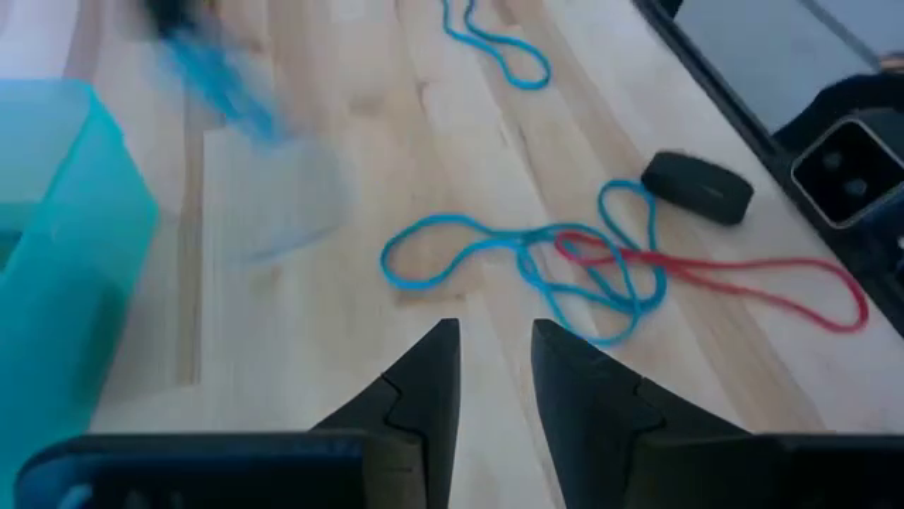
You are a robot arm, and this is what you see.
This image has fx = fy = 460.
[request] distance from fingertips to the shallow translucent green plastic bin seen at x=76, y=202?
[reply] around 17.5 centimeters
